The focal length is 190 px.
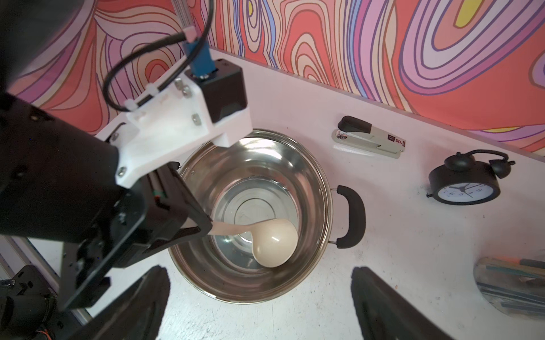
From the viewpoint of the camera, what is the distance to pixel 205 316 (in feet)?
1.091

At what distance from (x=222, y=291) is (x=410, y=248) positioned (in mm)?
345

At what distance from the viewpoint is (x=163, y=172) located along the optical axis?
0.128m

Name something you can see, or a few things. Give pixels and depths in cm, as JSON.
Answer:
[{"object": "black alarm clock", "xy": [465, 185], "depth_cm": 33.3}, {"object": "stapler", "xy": [368, 138], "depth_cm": 43.0}]

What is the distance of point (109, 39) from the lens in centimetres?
53.2

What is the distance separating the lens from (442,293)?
32.1 centimetres

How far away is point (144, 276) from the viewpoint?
0.279 ft

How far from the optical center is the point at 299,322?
1.041 feet

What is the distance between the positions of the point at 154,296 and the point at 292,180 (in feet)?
1.049

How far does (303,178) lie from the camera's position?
0.347 metres

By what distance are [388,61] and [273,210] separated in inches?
17.31

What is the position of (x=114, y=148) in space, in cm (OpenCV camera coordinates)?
(-9.1, -1.2, 11.7)

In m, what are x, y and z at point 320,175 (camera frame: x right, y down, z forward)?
(0.091, 0.008, 0.305)

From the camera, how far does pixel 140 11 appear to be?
1.864ft

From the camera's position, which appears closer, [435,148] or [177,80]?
[177,80]

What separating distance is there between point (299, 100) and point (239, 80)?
0.462m

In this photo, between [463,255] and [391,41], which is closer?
[463,255]

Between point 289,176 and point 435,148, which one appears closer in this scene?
point 289,176
